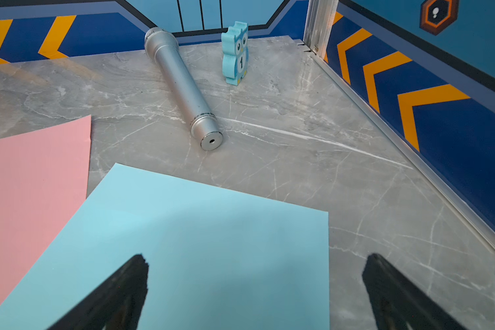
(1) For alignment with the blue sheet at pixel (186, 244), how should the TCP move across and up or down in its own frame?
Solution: left: 57 millimetres, down: 60 millimetres
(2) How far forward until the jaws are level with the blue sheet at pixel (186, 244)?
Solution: 60 millimetres
